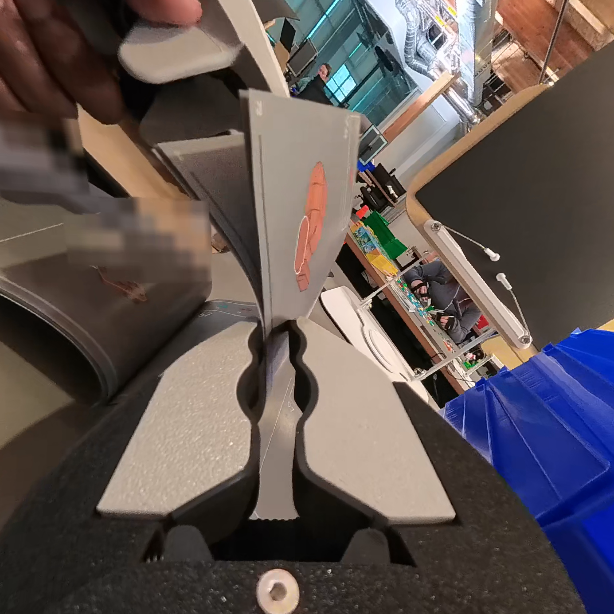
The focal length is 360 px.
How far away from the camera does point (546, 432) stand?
22.3 cm

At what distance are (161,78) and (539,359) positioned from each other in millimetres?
390

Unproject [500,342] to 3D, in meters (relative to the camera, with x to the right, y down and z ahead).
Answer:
(0.853, 0.178, 1.672)

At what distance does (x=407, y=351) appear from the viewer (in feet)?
5.947

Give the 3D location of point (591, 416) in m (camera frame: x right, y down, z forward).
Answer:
(0.160, 0.065, 0.211)

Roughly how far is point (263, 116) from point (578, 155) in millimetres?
561

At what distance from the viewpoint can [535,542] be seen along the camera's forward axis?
0.060 m

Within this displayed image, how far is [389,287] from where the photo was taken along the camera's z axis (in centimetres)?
170.6

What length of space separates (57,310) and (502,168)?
55.0 centimetres

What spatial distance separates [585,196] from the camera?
1.663 feet

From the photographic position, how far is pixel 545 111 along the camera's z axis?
1.699ft

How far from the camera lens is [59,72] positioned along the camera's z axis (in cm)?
16.0

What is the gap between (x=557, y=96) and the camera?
1.701 ft

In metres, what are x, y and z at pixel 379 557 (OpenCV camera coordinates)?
(0.011, 0.041, 0.054)

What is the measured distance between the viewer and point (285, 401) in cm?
27.3
